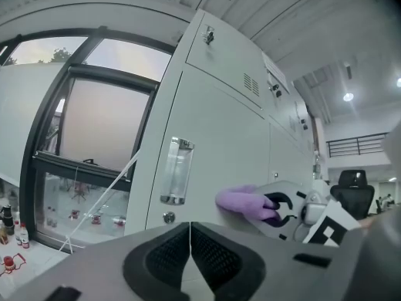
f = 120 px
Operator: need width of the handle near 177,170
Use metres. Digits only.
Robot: 0.042
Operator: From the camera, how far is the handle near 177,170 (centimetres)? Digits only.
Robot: 18.6
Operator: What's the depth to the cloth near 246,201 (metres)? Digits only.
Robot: 0.160
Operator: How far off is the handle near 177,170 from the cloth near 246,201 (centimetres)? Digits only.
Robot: 11.7
